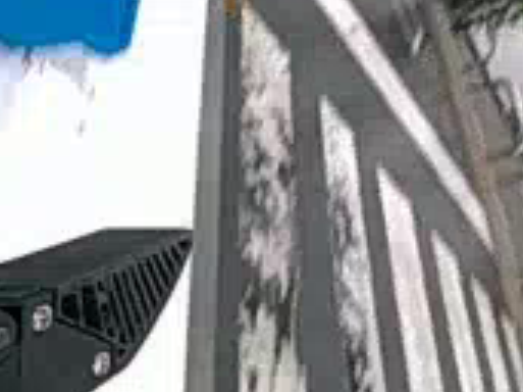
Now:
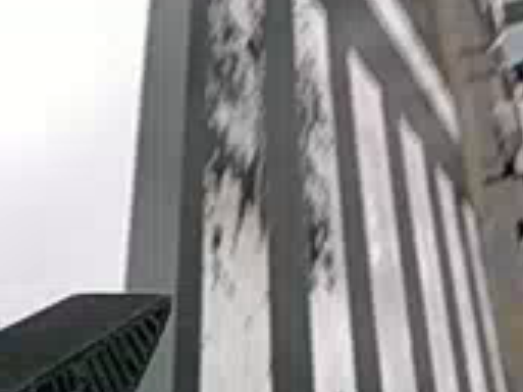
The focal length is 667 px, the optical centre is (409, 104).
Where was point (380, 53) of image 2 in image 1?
[409, 166]
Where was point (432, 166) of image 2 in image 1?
[468, 279]
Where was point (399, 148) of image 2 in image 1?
[433, 263]
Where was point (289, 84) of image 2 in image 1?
[320, 207]
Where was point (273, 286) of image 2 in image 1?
out of view
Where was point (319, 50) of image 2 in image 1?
[349, 170]
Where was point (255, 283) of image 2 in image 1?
out of view
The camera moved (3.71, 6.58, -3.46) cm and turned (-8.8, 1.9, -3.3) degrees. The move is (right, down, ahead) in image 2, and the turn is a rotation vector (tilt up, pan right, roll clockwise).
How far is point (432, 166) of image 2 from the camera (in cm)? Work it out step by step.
Match in image 1: (468, 279)
Lens distortion: small
Without the rotation = (468, 279) rotated by (8.8, -1.9, 3.3) degrees = (437, 175)
Disparity in y = 175 - 166 = 9 px, too small to triangulate
Depth by eye ≈ 520.4 cm
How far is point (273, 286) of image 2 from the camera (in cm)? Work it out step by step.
Match in image 1: out of view, so can't triangulate
Depth by eye ≈ 234.2 cm
